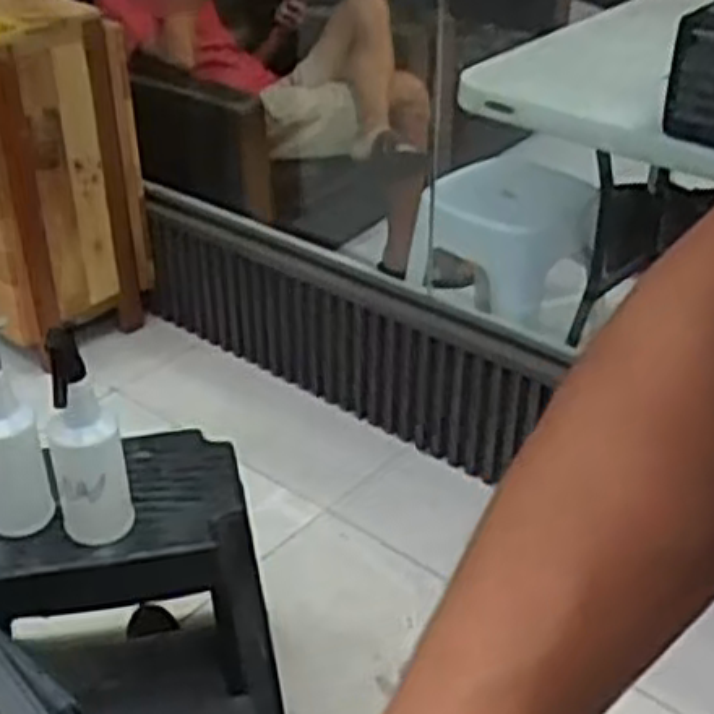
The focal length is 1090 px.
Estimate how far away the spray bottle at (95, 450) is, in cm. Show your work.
Edges: (64, 326), (103, 546)
True size ≈ 26.2 cm
Size in pixels = √((103 − 64)² + (546 − 326)²) = 223 px
Depth = focal length × true size ÷ size in pixels = 1090 × 26.2 ÷ 223 = 128.1 cm
